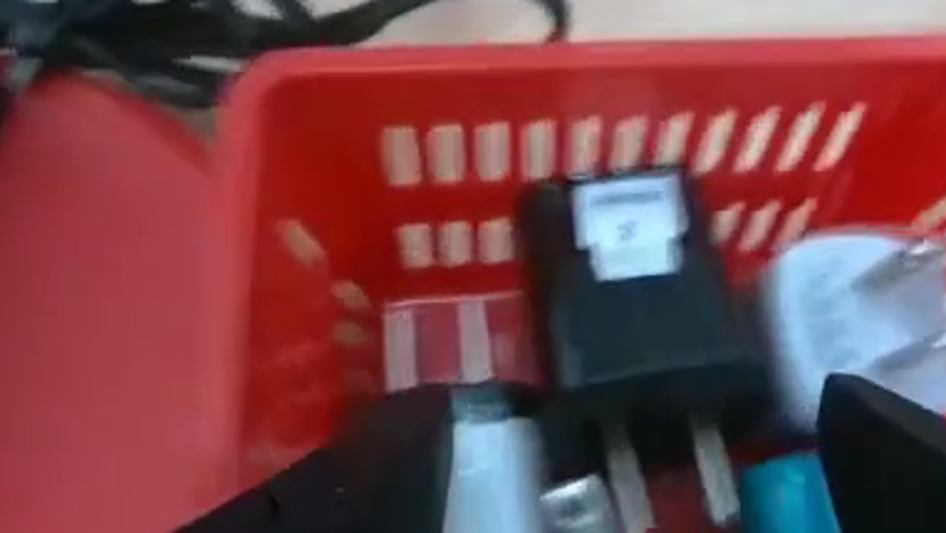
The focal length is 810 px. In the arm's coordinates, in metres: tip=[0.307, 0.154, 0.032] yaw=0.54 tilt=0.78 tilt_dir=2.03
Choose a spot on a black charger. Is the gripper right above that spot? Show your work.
Black charger: at (637, 298)
Spot straight below the gripper: (644, 411)
Error right in the image ~ 0.000 m
Error up in the image ~ 0.015 m
Image right, in the arm's axes = (cos(yaw), sin(yaw)) = (cos(0.54), sin(0.54)) = (0.858, 0.514)
Image up, in the arm's axes = (-sin(yaw), cos(yaw)) = (-0.514, 0.858)
Move = error right * image right + error up * image up = 0.000 * (0.858, 0.514) + 0.015 * (-0.514, 0.858) = (-0.008, 0.013) m
Target = tip + move = (0.307, 0.154) + (-0.008, 0.013) = (0.299, 0.167) m
Length of the move = sqrt((-0.008)**2 + 0.013**2) = 0.015 m
Lined up (within 0.02 m)? 0.015 < 0.02, so yes
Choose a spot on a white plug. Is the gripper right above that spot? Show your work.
White plug: at (850, 321)
Spot straight below the gripper: (644, 411)
Error right in the image ~ 0.031 m
Error up in the image ~ 0.013 m
Image right, in the arm's axes = (cos(yaw), sin(yaw)) = (cos(0.54), sin(0.54)) = (0.858, 0.514)
Image up, in the arm's axes = (-sin(yaw), cos(yaw)) = (-0.514, 0.858)
Move = error right * image right + error up * image up = 0.031 * (0.858, 0.514) + 0.013 * (-0.514, 0.858) = (0.020, 0.027) m
Target = tip + move = (0.307, 0.154) + (0.020, 0.027) = (0.327, 0.181) m
Length of the move = sqrt(0.020**2 + 0.027**2) = 0.034 m
Lined up (within 0.02 m)? 0.034 >= 0.02, so no
